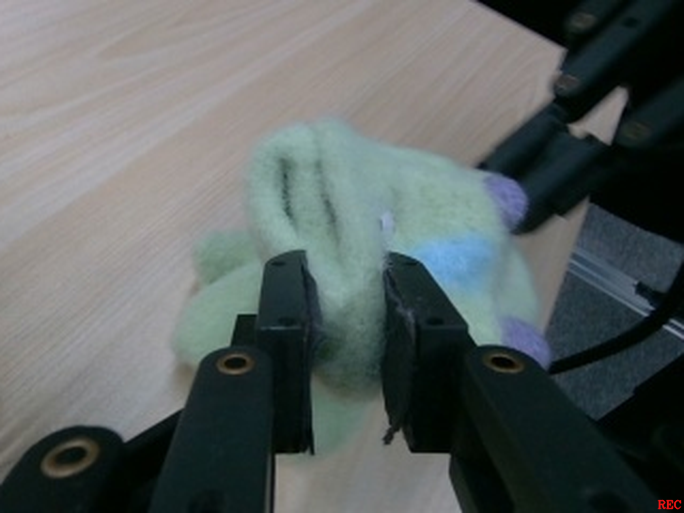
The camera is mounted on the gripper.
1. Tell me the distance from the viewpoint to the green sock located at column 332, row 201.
About 4 inches.
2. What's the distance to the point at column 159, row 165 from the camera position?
Somewhere near 8 inches.
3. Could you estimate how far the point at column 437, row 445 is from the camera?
Somewhere near 3 inches.
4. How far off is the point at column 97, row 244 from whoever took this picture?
Its depth is about 7 inches.
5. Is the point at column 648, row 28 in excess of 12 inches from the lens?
no
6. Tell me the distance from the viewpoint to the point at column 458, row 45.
Approximately 14 inches.
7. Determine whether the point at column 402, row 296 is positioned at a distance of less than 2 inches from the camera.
no
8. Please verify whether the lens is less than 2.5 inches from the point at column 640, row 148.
no
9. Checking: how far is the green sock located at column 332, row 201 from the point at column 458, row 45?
Somewhere around 12 inches.
